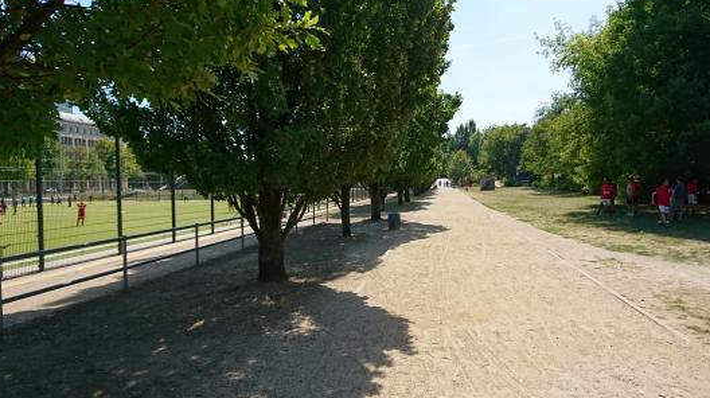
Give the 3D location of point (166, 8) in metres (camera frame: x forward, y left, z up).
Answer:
(4.05, 1.40, 1.41)

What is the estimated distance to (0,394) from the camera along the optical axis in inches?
215

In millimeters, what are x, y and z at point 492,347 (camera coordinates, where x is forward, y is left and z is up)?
(6651, -1675, -1806)

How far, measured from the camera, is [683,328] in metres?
7.29

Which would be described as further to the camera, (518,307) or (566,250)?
(566,250)

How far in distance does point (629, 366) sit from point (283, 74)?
7013mm

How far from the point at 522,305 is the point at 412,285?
8.32 feet

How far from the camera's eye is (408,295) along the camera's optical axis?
390 inches

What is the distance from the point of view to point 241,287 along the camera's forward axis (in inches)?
429

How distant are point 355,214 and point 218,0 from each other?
31.1 m

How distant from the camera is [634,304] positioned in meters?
8.67

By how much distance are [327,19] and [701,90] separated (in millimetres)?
23249

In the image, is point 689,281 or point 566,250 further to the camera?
point 566,250

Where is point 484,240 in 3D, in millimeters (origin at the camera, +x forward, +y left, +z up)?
(17983, -4269, -1349)

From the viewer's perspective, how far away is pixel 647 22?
27132mm

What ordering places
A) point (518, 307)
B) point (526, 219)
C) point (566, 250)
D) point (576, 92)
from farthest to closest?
point (576, 92)
point (526, 219)
point (566, 250)
point (518, 307)

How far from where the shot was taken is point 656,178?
32.5m

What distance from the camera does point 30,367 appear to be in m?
6.30

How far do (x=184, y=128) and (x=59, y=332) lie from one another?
12.0 ft

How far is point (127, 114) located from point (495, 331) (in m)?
6.69

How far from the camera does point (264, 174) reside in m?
9.23

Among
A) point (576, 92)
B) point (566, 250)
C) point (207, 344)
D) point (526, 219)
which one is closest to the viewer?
point (207, 344)

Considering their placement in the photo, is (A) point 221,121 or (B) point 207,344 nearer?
(B) point 207,344
